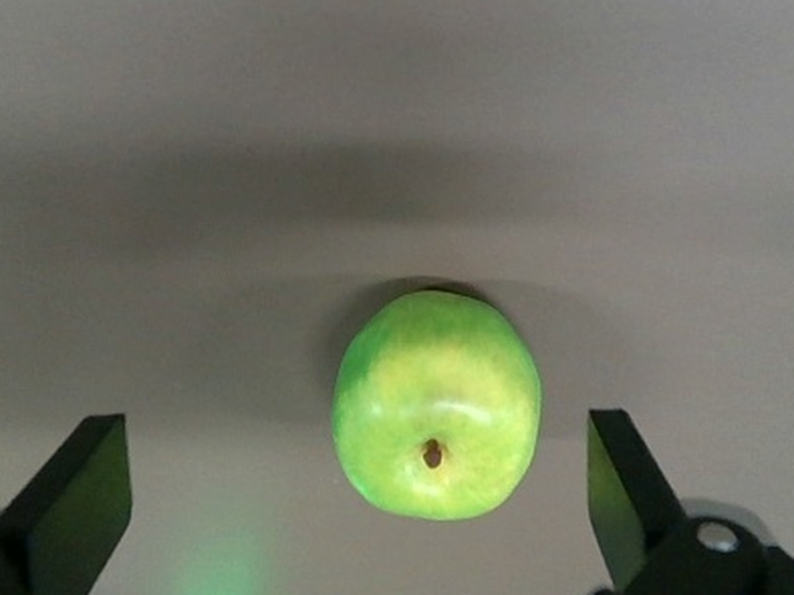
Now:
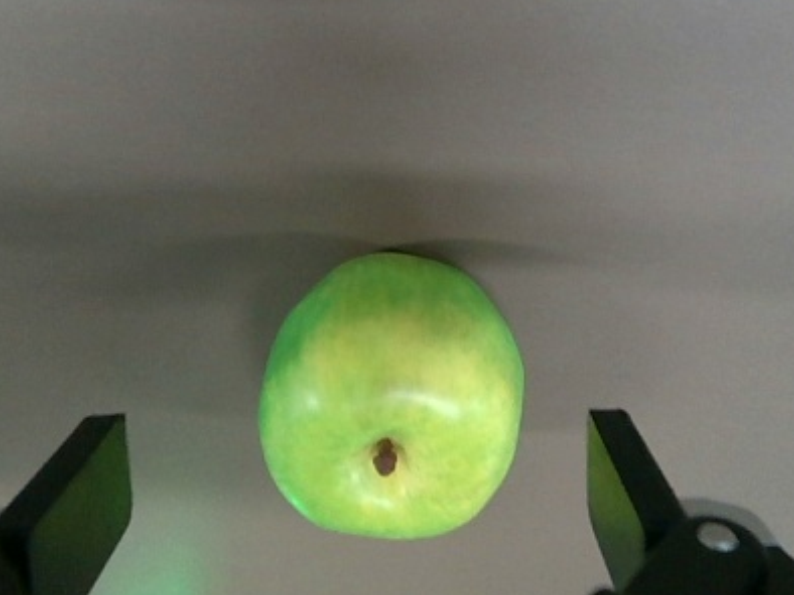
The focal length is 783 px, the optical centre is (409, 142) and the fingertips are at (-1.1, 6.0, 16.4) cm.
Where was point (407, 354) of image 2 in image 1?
[451, 374]
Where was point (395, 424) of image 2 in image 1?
[441, 427]
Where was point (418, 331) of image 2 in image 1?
[458, 356]
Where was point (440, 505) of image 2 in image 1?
[475, 492]
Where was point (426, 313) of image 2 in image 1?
[464, 341]
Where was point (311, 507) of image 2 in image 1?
[373, 493]
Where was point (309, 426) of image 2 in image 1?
[374, 428]
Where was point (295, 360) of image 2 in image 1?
[362, 376]
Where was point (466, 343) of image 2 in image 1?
[496, 365]
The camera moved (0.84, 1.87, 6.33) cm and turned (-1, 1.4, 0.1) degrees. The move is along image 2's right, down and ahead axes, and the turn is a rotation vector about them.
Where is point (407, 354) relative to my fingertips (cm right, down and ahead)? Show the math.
Match in image 1: (451, 374)
Lens distortion: small
Without the rotation = (451, 374) rotated by (1, -1.4, -0.1) degrees = (432, 359)
Shift in x = 432 - 407 = 25 px
Pixels from centre = 432 - 409 = 23 px
Depth = (focal length · move right - pixels from centre · move ahead) / shift = (783 · 0.84 - 23 · 6.33) / 25 = (657.72 - 145.59) / 25 = 512.13 / 25 = 20.5 cm
Right of the camera = (x - centre x) · depth / focal length = (407 - 409) · 20.5 / 783 = -0.1 cm
Down from the camera = (y - centre y) · depth / focal length = (354 - 142) · 20.5 / 783 = 5.6 cm
From the fingertips = (right, down, depth) - fingertips = (-0.1, 5.6, 20.5) - (-1.1, 6.0, 16.4) = (1.0, -0.4, 4.1) cm
Between the fingers? no
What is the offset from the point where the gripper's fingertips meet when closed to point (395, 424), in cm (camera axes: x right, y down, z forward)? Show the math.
Match in image 1: (441, 427)
Lens distortion: small
Without the rotation = (441, 427) rotated by (1, -1.4, -0.1) degrees = (422, 411)
Shift in x = 422 - 395 = 27 px
Pixels from centre = 422 - 409 = 13 px
Depth = (focal length · move right - pixels from centre · move ahead) / shift = (783 · 0.84 - 13 · 6.33) / 27 = (657.72 - 82.29) / 27 = 575.43 / 27 = 21.3 cm
Right of the camera = (x - centre x) · depth / focal length = (395 - 409) · 21.3 / 783 = -0.4 cm
Down from the camera = (y - centre y) · depth / focal length = (424 - 142) · 21.3 / 783 = 7.7 cm
From the fingertips = (right, down, depth) - fingertips = (-0.4, 7.7, 21.3) - (-1.1, 6.0, 16.4) = (0.7, 1.7, 4.9) cm
Between the fingers? no
